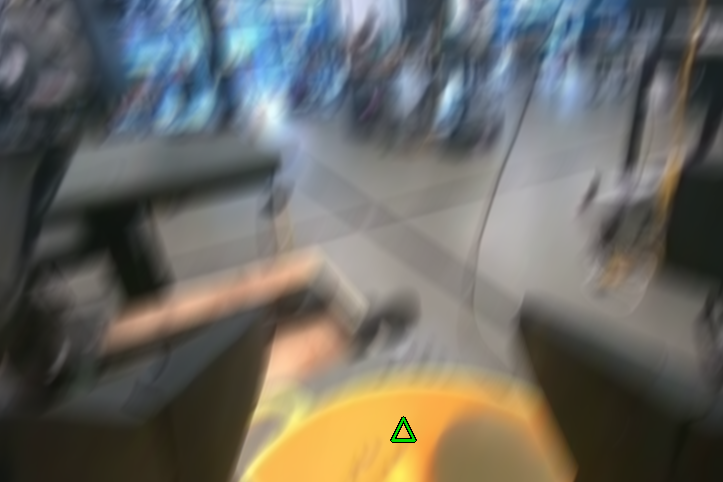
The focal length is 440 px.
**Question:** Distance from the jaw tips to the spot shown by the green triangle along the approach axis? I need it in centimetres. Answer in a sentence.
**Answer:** Along where the gripper points, the separation between its tips and the spot shown by the green triangle is 7 cm.

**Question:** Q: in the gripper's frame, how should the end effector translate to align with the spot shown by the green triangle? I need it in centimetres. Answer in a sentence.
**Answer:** The horizontal and vertical correction to target the spot shown by the green triangle is 1 cm to the right and 10 cm down.

